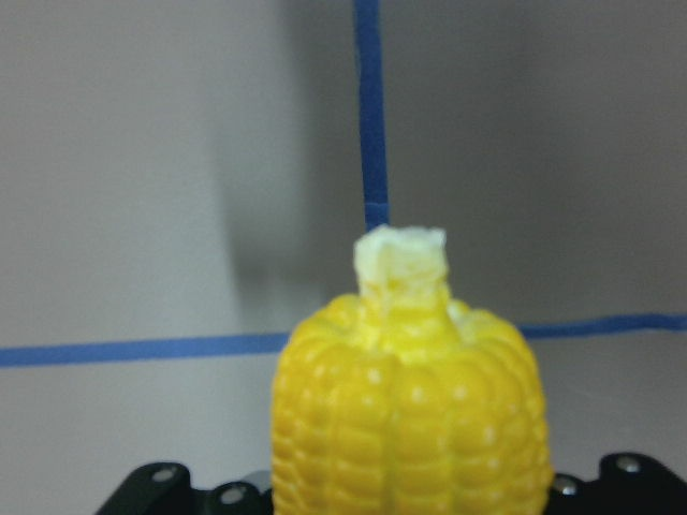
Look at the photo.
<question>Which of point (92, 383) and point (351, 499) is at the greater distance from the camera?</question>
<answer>point (92, 383)</answer>
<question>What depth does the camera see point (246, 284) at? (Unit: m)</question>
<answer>0.219</answer>
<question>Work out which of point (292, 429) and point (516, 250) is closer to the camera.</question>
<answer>point (292, 429)</answer>
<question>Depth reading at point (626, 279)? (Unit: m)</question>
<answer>0.214</answer>
